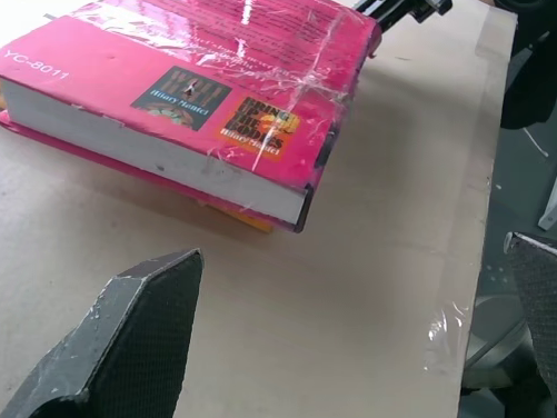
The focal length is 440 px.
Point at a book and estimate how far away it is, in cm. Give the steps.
Pixel: (205, 78)
Opposite edges: (53, 20), (339, 125)
Size in the image = √((339 - 53)² + (125 - 20)²) = 305 px
Real size ≈ 16.3 cm
Distance from the camera = focal length · real size / size in the image = 440 · 16.3 / 305 = 23.5 cm
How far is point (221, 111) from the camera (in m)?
0.22
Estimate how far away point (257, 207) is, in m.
0.21
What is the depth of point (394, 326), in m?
0.22
